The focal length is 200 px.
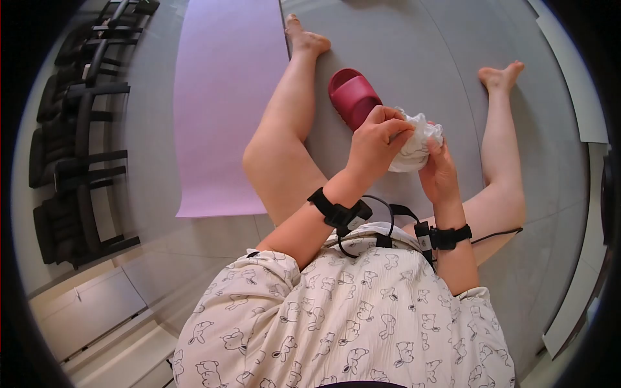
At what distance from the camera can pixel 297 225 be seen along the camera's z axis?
0.301 meters

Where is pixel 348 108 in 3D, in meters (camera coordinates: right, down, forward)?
(0.084, -0.220, 0.433)

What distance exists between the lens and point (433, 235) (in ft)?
1.042

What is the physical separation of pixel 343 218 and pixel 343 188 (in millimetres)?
49

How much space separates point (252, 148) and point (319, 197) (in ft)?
0.675

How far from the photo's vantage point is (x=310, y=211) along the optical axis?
0.300 m

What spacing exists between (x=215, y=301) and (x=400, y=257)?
0.840ft

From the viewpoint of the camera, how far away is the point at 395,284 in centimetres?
22.1

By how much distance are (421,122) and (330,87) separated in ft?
0.991

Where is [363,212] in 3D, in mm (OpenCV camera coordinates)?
(83, 21, 323)

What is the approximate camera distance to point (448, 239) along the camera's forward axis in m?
0.278

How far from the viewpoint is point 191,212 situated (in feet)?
2.290

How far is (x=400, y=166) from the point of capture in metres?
0.323

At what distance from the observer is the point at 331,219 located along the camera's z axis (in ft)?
0.960

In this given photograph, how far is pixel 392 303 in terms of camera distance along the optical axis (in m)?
0.191

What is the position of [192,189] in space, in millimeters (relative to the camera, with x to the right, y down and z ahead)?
(-483, -44, 681)

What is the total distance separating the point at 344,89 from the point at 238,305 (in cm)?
47.5
